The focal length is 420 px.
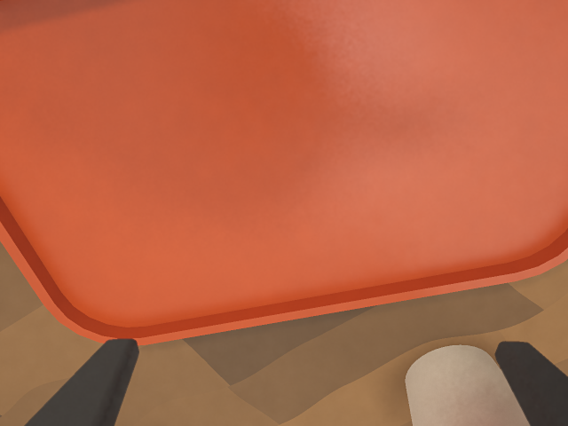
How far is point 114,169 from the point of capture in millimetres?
189

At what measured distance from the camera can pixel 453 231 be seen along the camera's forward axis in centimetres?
21.1

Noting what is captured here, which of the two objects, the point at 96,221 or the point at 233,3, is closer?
the point at 233,3

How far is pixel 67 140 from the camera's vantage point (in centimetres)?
18.2

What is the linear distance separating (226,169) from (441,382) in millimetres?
170

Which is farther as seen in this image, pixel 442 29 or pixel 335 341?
pixel 335 341

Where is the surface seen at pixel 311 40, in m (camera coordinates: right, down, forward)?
(0.011, -0.067, 0.163)

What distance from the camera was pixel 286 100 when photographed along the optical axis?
175 mm

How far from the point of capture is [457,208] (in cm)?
20.4

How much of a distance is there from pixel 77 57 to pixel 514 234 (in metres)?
0.21

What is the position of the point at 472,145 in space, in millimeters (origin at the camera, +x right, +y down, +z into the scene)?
(84, -30, 187)

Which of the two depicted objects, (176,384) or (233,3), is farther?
(176,384)

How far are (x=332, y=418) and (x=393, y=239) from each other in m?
0.15

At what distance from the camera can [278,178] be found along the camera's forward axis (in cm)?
19.3

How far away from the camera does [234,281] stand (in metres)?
0.22

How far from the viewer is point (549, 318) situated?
0.813 feet

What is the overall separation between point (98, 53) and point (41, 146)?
5.1cm
